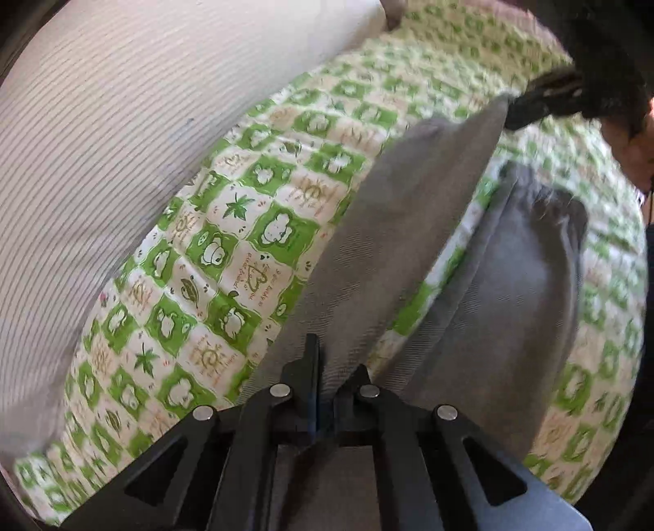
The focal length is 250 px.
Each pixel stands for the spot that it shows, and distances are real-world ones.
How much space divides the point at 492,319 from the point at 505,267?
37mm

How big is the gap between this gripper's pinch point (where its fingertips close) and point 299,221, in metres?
0.08

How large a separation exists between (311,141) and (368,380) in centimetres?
18.1

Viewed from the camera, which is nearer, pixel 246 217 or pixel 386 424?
pixel 386 424

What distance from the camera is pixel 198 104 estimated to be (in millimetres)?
186

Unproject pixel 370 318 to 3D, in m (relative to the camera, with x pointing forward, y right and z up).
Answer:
(0.104, 0.020, -0.018)

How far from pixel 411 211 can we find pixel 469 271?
0.178 ft

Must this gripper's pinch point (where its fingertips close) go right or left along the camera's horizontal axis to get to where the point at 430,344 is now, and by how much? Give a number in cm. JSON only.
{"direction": "right", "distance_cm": 6.0}

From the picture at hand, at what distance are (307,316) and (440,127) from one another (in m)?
0.18

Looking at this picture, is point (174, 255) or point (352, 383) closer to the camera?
point (352, 383)

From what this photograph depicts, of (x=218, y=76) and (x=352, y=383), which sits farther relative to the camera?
(x=218, y=76)

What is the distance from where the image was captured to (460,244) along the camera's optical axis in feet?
0.47

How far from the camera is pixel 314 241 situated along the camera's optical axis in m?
0.16

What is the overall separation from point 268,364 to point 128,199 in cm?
25.3

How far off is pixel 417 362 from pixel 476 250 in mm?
81

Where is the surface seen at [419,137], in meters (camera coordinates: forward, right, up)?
(0.166, 0.075, 0.110)

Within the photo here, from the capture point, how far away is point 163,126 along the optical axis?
0.597ft

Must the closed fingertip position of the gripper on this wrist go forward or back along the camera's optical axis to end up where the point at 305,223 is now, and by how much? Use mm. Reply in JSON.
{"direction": "forward", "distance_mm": 35}

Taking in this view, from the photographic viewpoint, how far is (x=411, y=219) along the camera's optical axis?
0.414ft

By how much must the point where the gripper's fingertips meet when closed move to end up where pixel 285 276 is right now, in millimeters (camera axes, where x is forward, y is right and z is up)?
(24, -24, 35)

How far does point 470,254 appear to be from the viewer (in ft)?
0.47

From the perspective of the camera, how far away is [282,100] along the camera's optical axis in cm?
21.1

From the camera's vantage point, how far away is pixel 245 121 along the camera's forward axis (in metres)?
0.21

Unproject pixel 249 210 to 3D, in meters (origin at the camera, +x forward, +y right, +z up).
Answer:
(0.174, -0.054, 0.048)

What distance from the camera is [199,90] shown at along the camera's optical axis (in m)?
0.17

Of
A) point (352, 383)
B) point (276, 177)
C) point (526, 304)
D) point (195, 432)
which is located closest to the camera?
point (195, 432)

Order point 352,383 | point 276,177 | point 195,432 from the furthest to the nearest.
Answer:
1. point 276,177
2. point 352,383
3. point 195,432
